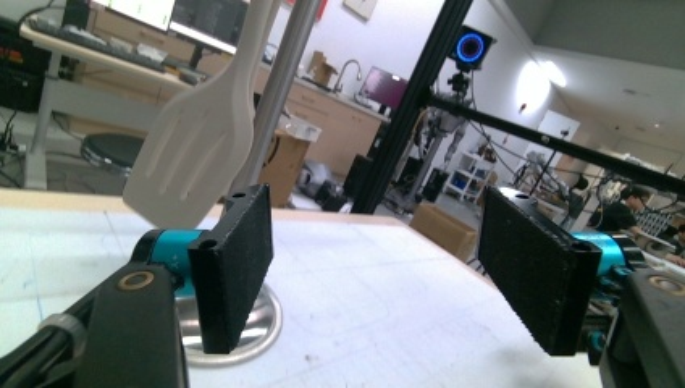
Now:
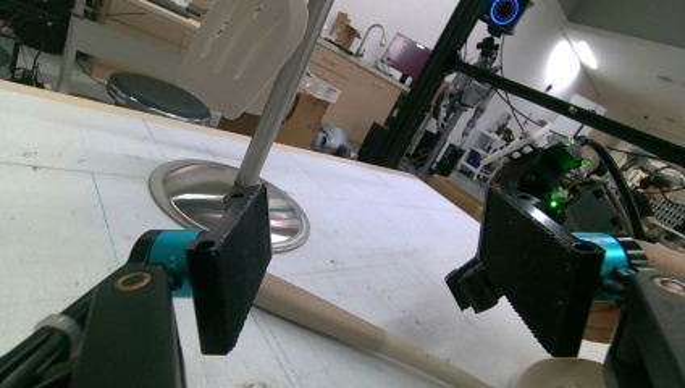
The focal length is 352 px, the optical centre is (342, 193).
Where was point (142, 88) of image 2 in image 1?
[118, 148]
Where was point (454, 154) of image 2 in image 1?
[439, 178]
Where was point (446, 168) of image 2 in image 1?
[433, 193]
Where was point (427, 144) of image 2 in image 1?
[411, 171]
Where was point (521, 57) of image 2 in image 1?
[492, 82]
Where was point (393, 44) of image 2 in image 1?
[369, 77]
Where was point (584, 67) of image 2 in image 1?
[553, 85]
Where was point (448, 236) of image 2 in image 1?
[432, 293]
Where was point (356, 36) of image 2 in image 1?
[332, 72]
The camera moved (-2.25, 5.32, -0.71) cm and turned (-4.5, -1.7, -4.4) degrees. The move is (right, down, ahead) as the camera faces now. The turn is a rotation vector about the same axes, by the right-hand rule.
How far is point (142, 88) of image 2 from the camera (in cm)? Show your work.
Same point in image 1: (118, 148)
Lens distortion: small
Corrected for the turn = (118, 148) rotated by (4.5, 1.7, 4.4) degrees = (134, 104)
Disparity in y = 104 - 88 = 16 px
Pixels from centre = 104 - 193 = -89 px
Depth = (focal length * move down - pixels from centre * move ahead) / disparity = (352 * 5.32 - (-89) * (-0.71)) / 16 = (1872.64 - 63.19) / 16 = 1809.45 / 16 = 113.1 cm
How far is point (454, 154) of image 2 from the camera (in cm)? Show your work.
Same point in image 1: (439, 178)
Lens distortion: small
Corrected for the turn = (439, 178) rotated by (4.5, 1.7, 4.4) degrees = (453, 158)
Disparity in y = 158 - 154 = 4 px, too small to triangulate
Depth by eye: about 408.1 cm
